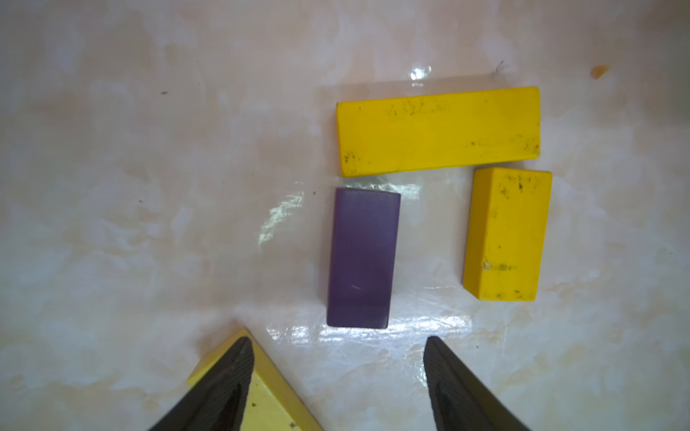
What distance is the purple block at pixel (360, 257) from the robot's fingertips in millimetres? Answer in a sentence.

Right now, the purple block at pixel (360, 257) is 35 mm from the gripper tips.

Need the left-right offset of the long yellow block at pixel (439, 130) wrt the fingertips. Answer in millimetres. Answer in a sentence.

Measured left/right from the fingertips, the long yellow block at pixel (439, 130) sits 42 mm right.

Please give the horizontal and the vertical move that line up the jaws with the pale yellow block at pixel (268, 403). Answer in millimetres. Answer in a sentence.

The planar move that aligns the end effector with the pale yellow block at pixel (268, 403) is 34 mm left and 39 mm down.

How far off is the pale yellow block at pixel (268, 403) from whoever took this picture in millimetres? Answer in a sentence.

The pale yellow block at pixel (268, 403) lies at roughly 113 mm from the camera.

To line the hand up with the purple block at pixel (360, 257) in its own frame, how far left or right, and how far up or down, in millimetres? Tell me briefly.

The gripper should go 8 mm right and 22 mm up.

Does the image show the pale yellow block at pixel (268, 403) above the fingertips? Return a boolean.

False.

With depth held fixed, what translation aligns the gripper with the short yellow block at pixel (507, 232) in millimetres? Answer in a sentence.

Getting the TCP in line with the short yellow block at pixel (507, 232) takes 77 mm right and 29 mm up.

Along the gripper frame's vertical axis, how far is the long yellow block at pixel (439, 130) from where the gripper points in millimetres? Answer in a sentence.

To bring the jaws onto the long yellow block at pixel (439, 130) vertically in the wrist view, the gripper should travel 70 mm up.

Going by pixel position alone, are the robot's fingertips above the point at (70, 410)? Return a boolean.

True.

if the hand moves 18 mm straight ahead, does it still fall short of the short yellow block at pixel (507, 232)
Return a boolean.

True

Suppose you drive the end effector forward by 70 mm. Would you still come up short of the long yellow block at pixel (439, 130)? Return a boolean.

False

